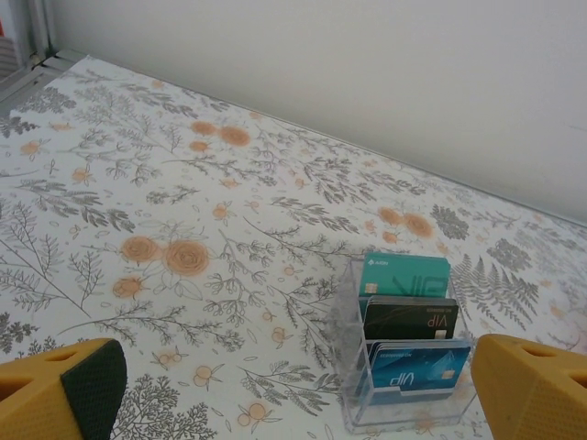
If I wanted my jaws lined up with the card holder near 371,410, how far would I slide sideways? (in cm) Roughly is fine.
6 centimeters right or so.
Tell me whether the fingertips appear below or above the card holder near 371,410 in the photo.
The fingertips appear above the card holder near 371,410 in the photo.
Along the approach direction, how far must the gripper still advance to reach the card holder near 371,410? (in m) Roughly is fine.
Around 0.12 meters forward.
